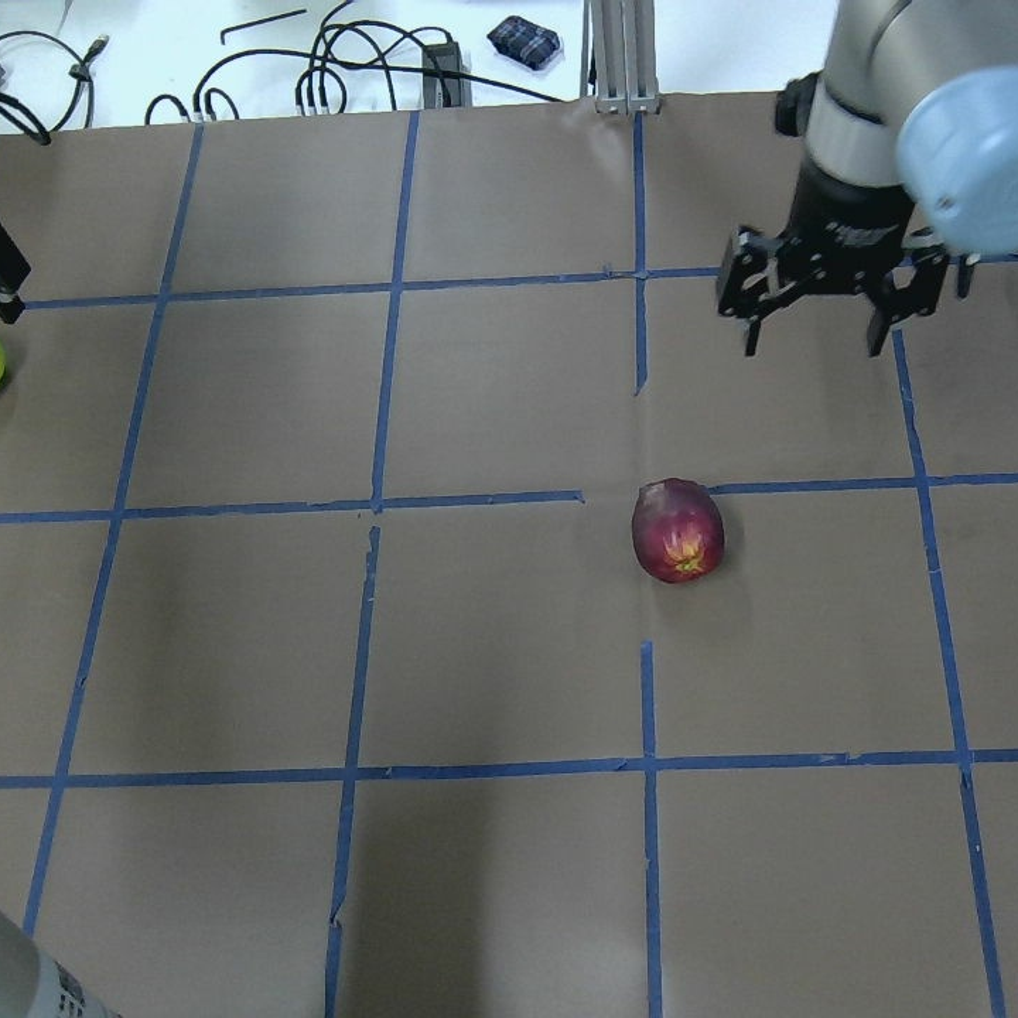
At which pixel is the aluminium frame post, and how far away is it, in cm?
(618, 57), 99.9 cm
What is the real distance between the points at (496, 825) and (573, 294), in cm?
50.8
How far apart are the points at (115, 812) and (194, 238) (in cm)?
58.2
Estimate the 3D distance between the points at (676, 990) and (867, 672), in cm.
28.3
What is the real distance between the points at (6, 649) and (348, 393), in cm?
37.0
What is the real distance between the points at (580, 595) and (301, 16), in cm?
91.6
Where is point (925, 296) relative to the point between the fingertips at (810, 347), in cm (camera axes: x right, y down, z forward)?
6.6, -2.4, -6.1
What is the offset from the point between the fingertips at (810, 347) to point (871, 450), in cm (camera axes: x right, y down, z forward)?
8.5, 6.7, 16.1
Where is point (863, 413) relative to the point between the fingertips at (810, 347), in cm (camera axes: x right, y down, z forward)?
8.2, 3.2, 17.6
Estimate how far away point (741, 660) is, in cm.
81.4
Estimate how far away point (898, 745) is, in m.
0.78
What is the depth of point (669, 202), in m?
1.02
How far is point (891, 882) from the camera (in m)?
0.74
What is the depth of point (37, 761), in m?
0.81
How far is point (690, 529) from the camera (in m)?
0.79
